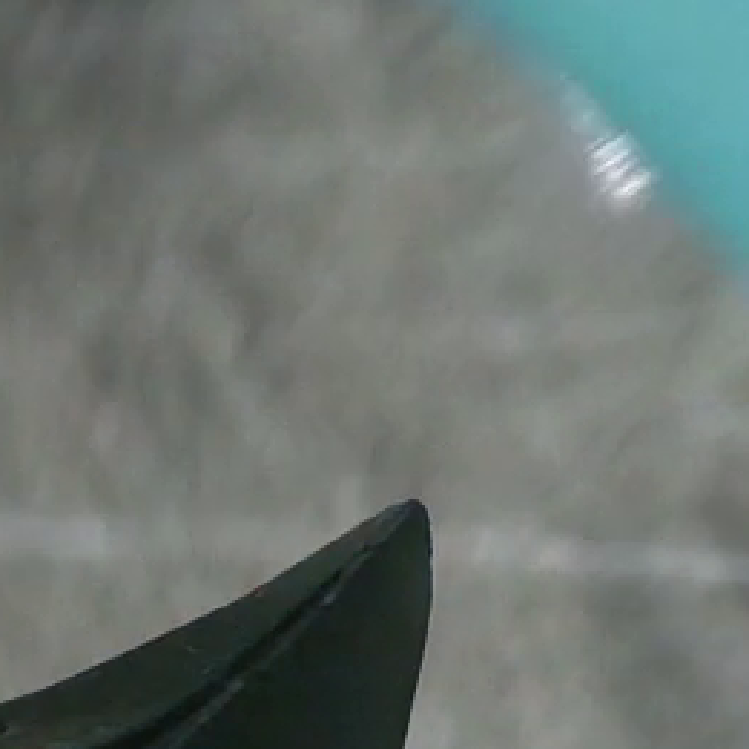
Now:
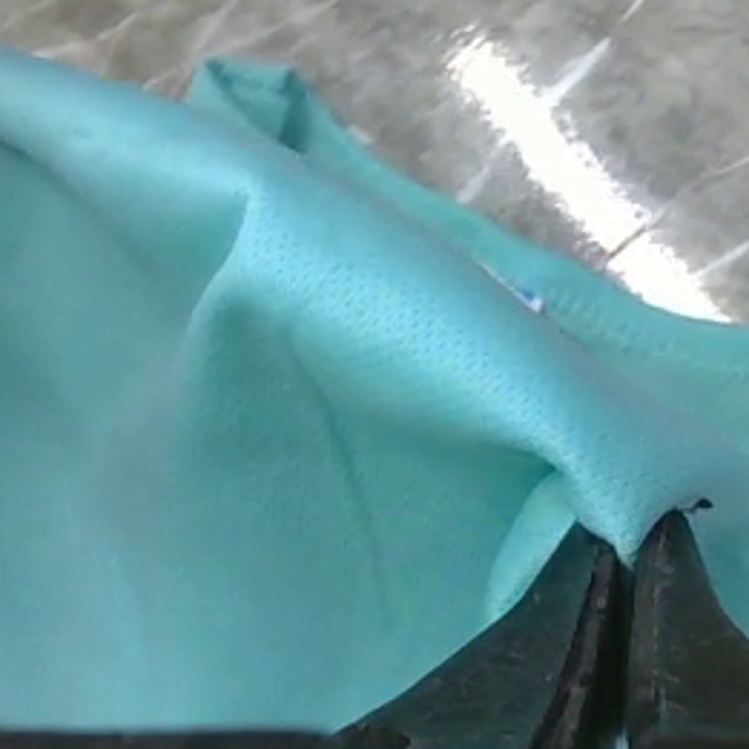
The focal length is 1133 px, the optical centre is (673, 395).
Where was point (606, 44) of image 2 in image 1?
out of view
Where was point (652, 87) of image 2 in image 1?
out of view
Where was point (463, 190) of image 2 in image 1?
out of view
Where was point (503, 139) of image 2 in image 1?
out of view
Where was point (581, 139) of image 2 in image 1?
out of view
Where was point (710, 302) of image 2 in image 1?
out of view
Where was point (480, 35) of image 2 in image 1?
out of view
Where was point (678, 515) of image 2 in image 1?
moved
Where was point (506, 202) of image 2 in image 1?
out of view
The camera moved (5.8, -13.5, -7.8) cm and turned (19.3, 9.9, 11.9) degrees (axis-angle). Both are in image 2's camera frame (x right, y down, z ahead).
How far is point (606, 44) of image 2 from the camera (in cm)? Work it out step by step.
Match in image 1: out of view, so can't triangulate
Estimated depth ≈ 28.1 cm
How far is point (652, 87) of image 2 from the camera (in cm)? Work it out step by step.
Match in image 1: out of view, so can't triangulate
Estimated depth ≈ 27.8 cm
